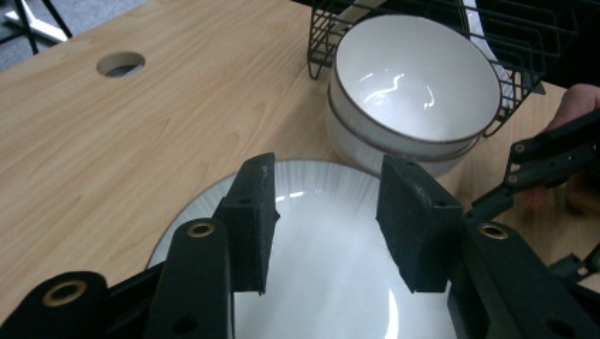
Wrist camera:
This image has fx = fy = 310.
Is the white bowl at (x=415, y=86) more than 7 inches in width? No
What distance separates the white bowl at (x=415, y=86) from the plate at (x=338, y=295) (inches)? About 6.3 inches
distance from camera to the plate at (x=338, y=295) (inches)? About 7.5 inches
